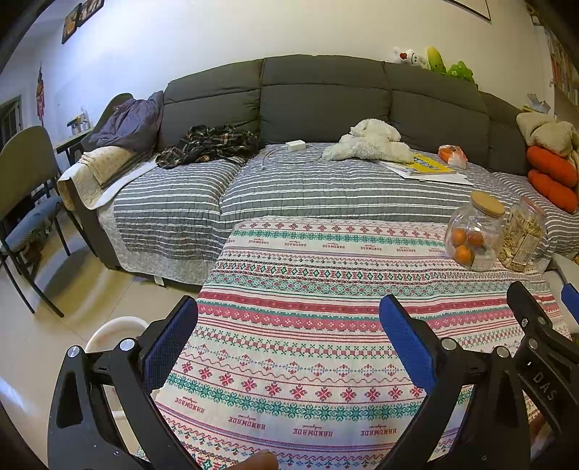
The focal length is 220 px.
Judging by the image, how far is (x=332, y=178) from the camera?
52.5 centimetres

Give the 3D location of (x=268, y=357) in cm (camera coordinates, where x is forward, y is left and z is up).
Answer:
(24.5, 2.6, -14.9)

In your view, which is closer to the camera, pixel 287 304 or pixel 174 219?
pixel 287 304

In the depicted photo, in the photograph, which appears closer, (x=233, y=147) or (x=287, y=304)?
(x=287, y=304)

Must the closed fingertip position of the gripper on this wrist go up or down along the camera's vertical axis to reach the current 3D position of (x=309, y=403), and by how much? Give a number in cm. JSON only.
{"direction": "down", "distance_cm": 14.8}

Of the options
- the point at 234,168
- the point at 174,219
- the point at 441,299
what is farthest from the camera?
the point at 234,168

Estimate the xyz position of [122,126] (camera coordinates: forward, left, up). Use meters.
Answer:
(0.742, 0.796, 0.522)

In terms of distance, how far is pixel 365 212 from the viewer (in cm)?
47.3

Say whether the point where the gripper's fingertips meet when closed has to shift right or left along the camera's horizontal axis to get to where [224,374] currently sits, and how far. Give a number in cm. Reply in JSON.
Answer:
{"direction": "left", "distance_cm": 7.8}

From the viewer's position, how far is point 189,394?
19.7 cm

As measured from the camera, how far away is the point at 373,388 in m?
0.20

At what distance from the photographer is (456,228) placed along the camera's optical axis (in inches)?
13.33

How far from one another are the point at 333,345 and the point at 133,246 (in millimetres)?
710

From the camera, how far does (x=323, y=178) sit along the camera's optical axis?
1.726 feet

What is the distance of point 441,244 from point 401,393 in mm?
321

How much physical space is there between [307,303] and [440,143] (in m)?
0.93

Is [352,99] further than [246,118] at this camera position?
No

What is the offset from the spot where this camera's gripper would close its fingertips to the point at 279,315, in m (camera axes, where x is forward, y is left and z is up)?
(0.166, 0.014, -0.075)

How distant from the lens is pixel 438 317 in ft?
0.86

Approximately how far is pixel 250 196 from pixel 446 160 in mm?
762

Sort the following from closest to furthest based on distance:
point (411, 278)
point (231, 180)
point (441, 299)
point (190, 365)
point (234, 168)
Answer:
point (190, 365)
point (441, 299)
point (411, 278)
point (231, 180)
point (234, 168)

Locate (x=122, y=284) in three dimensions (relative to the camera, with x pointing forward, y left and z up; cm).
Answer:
(74.8, 71.8, -20.9)

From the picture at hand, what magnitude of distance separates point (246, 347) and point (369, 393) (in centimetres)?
16.2

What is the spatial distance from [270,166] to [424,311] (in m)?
0.54

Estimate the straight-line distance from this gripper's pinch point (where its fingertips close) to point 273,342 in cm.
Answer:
16.7

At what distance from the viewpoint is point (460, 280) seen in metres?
0.31

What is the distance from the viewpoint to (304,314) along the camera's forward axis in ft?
0.97
